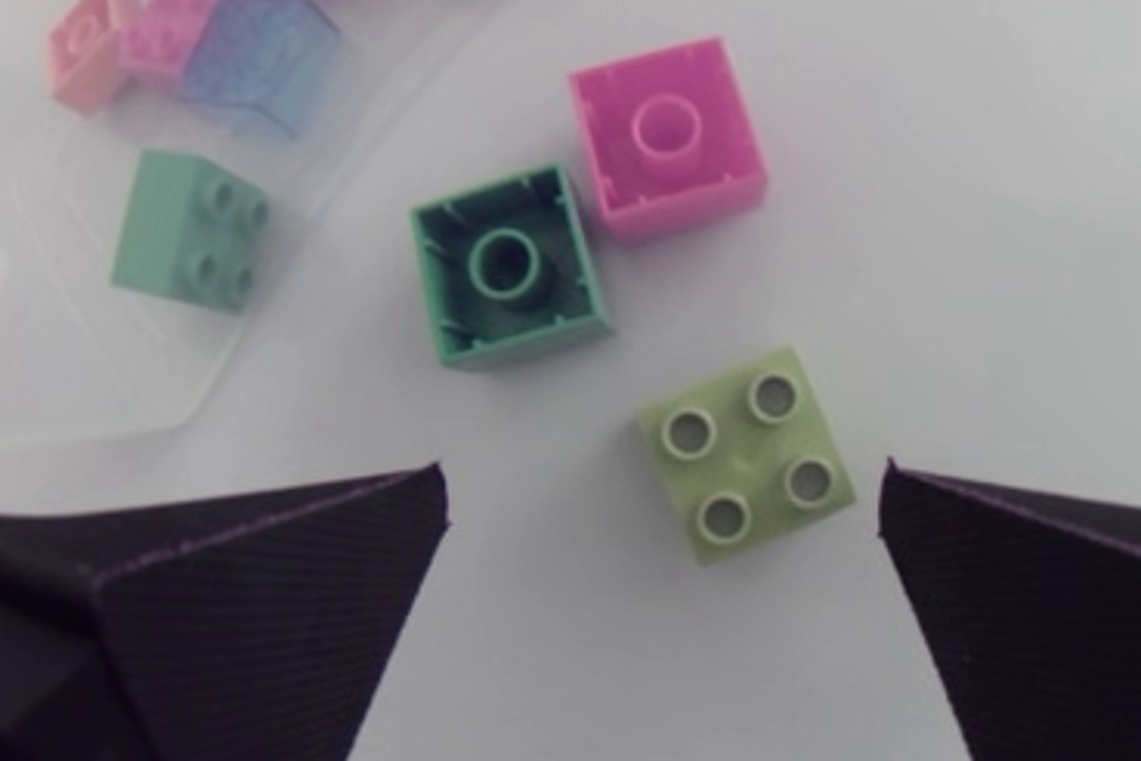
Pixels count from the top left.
the green brick at 511,267 depth (from camera) = 134 mm
width of the lime brick at 752,447 in scene = 31 mm
the lime brick at 752,447 camera distance = 121 mm
